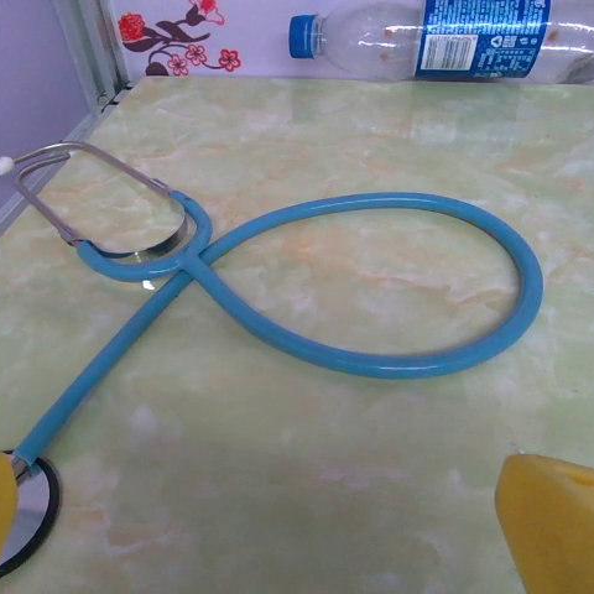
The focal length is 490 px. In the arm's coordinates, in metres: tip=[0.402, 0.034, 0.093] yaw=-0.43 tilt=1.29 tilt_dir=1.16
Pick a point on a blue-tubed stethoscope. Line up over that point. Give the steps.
Blue-tubed stethoscope: pixel (368, 364)
Going straight down, the gripper lands at: (272, 569)
Error right in the picture ≈ 0.038 m
Error up in the picture ≈ 0.070 m
Picture right, in the arm's axes = (cos(yaw), sin(yaw)) = (cos(-0.43), sin(-0.43)) = (0.909, -0.417)
Picture up, in the arm's axes = (-sin(yaw), cos(yaw)) = (0.417, 0.909)
Move = error right · picture right + error up · picture up = 0.038 · (0.909, -0.417) + 0.070 · (0.417, 0.909) = (0.064, 0.048) m
Target = tip + move = (0.402, 0.034) + (0.064, 0.048) = (0.466, 0.082) m
Length of the move = √(0.064² + 0.048²) = 0.080 m
Lined up before the move (within 0.02 m)? 0.080 ≥ 0.02, so no
